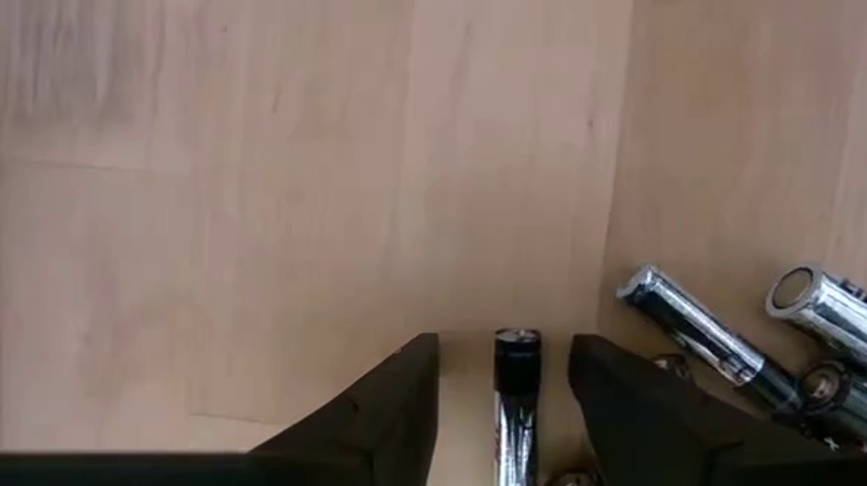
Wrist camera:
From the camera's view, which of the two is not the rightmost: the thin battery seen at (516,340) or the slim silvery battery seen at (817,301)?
the thin battery
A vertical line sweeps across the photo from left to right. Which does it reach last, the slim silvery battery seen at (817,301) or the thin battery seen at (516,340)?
the slim silvery battery
